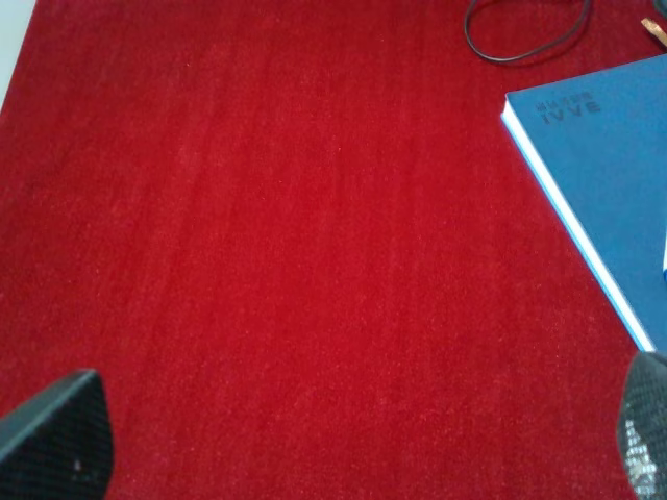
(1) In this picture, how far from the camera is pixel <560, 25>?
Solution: roughly 48.6 centimetres
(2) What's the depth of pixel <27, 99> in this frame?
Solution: roughly 47.5 centimetres
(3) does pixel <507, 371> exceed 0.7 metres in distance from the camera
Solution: no
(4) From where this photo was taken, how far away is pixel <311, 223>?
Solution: roughly 41.0 centimetres
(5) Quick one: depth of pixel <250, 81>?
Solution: roughly 47.5 centimetres
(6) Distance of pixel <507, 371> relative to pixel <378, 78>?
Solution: roughly 23.4 centimetres
